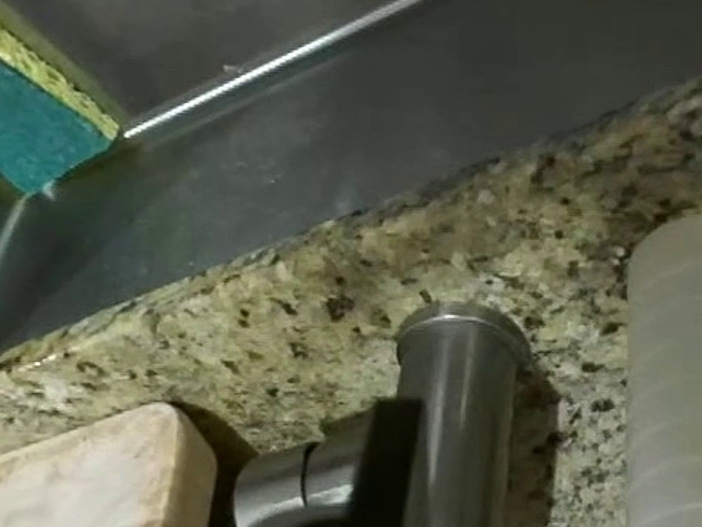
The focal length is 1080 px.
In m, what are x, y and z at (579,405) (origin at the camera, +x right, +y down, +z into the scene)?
(0.101, 0.063, 0.466)

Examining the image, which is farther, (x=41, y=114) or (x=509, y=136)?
(x=41, y=114)

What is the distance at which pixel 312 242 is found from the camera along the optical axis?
443 millimetres

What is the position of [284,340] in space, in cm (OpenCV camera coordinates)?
(-2.8, 3.4, 48.3)

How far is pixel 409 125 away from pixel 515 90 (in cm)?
5.3

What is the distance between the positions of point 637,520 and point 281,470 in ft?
0.567

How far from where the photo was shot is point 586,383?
0.468 meters

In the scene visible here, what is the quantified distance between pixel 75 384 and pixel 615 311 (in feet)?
0.851

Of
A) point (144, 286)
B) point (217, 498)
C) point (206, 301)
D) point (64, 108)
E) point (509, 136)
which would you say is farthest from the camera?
point (64, 108)

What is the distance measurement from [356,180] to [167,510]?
167 millimetres

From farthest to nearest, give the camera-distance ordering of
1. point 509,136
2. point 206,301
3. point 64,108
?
point 64,108 > point 206,301 > point 509,136

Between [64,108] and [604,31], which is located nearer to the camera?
[604,31]

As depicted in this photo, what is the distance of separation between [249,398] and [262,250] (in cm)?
9.2

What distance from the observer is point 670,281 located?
37.5cm

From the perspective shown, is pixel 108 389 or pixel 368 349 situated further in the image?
pixel 108 389

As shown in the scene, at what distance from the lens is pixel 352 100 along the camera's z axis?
519mm

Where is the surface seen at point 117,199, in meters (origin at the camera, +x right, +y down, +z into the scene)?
(-0.120, -0.033, 0.600)

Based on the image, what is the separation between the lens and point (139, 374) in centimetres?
52.0

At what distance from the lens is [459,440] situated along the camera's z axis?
40.8 cm

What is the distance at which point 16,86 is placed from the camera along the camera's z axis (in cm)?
60.1

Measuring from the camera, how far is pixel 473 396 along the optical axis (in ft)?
1.386

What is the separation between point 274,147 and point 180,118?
97 mm

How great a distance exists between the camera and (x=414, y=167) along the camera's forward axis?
0.439 m
